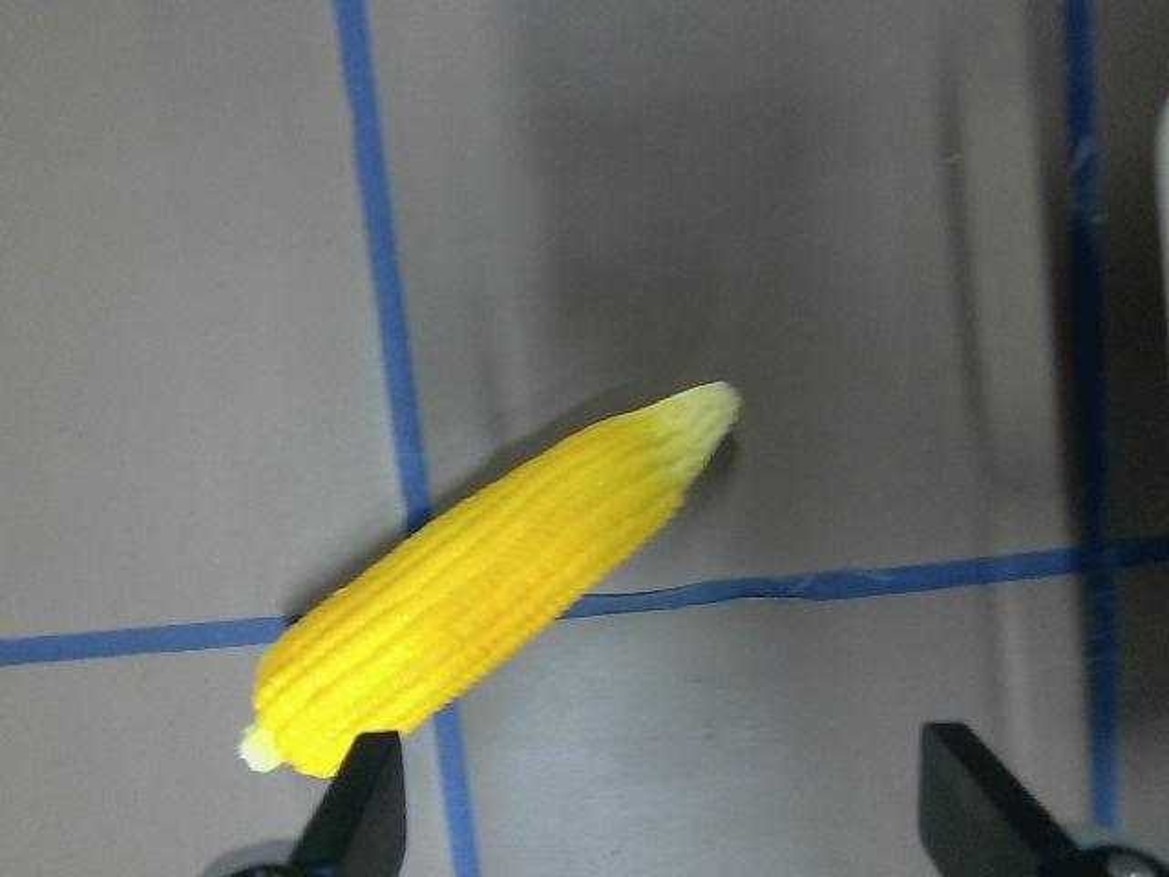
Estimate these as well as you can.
Tell me the width of the corn in the real world. (in cm)
Answer: Around 4.9 cm.
Along the viewing direction, how far away is the corn in cm?
Answer: Around 26.0 cm.
How long is it, the corn in cm?
Answer: Around 19.7 cm.
